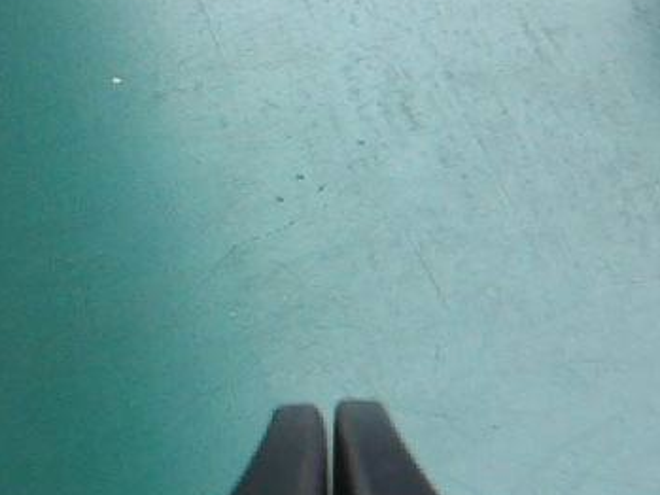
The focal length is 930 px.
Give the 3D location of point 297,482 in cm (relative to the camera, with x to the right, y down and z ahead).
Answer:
(-0.3, 2.4, 9.4)

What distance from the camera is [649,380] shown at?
12.54 inches

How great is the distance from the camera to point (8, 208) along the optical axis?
377 millimetres

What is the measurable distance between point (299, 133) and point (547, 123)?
103 millimetres

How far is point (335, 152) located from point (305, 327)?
85mm

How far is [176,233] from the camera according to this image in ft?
1.20

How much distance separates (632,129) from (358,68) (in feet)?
0.39

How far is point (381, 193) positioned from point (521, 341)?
8.3 centimetres

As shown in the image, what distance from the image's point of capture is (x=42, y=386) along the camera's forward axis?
33.0 centimetres

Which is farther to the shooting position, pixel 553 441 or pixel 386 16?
pixel 386 16

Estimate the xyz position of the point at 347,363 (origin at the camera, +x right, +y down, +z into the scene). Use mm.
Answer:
(6, 41, 328)

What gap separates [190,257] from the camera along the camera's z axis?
1.174 ft

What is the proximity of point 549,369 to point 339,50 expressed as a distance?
0.18 metres

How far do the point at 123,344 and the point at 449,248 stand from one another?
0.12m

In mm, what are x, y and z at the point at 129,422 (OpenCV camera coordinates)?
(-68, 60, 320)

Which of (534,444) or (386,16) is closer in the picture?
(534,444)

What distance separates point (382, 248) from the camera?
0.36m

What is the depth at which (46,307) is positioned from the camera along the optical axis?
349 mm

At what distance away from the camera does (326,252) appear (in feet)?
1.17

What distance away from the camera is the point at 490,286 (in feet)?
1.12
